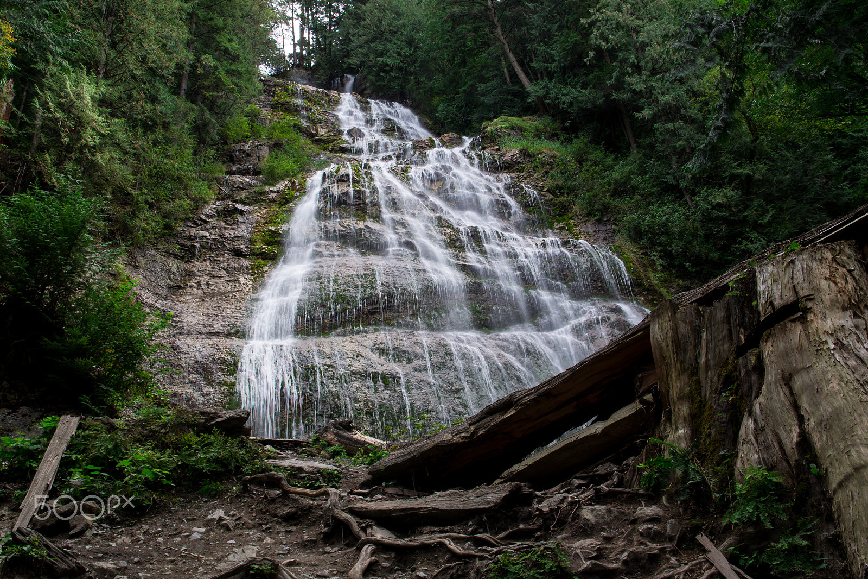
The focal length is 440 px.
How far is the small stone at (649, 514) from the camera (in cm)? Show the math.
Opposite edges: (633, 515), (664, 513)
Real size ≈ 20.2 cm
Size in pixels = √((664 − 633)² + (515 − 513)²) = 31 px
Depth = focal length × real size / size in pixels = 440 × 20.2 / 31 = 286.7 cm
